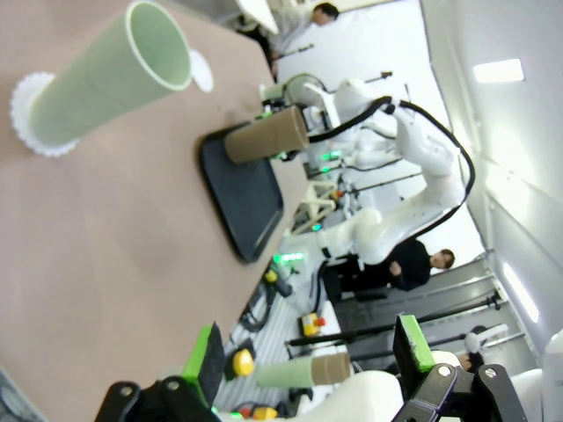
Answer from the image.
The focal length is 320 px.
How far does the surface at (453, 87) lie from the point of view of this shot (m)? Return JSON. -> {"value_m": 3.222}
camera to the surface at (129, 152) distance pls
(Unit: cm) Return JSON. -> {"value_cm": 38.2}
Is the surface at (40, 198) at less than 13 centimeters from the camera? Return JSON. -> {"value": false}
